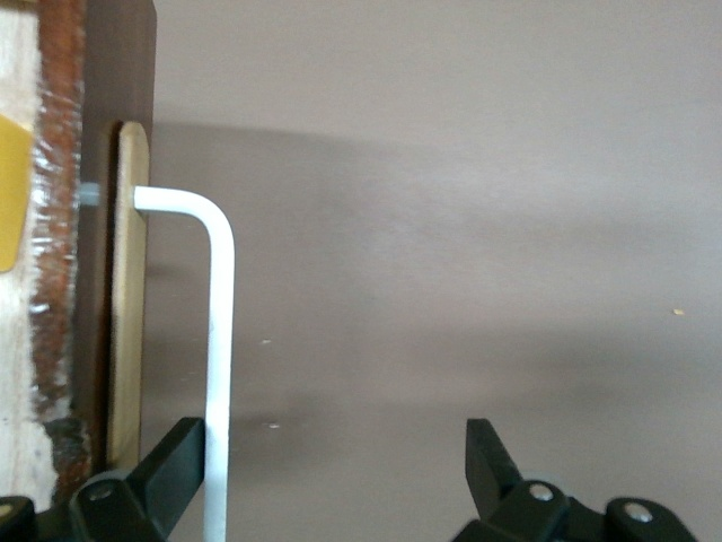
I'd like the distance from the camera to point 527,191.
12.5 in

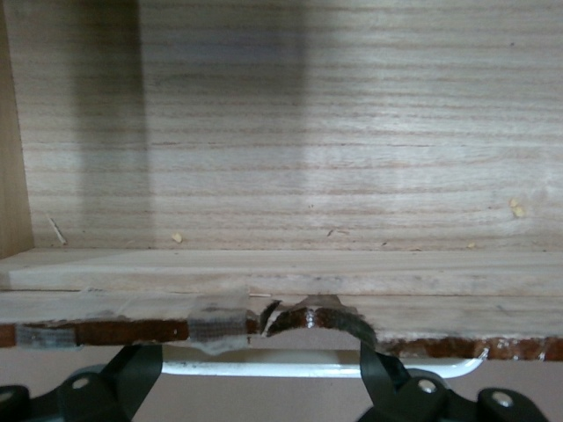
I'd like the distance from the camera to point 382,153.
7.1 in

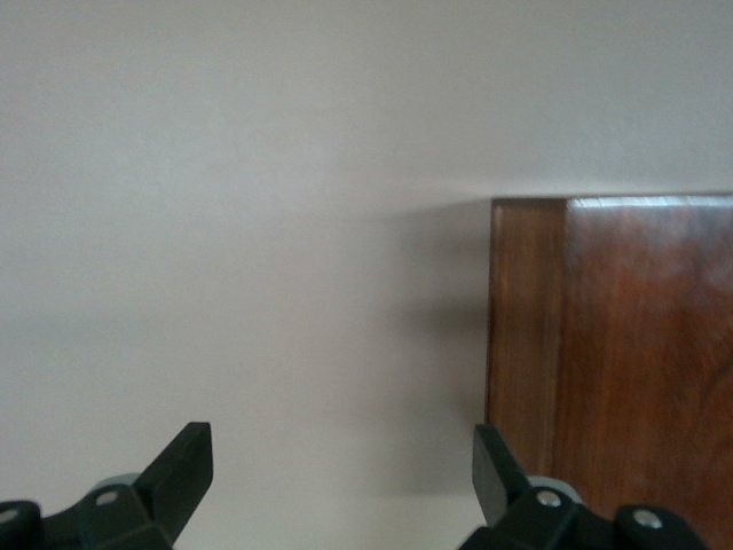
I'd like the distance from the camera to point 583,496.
15.1 in

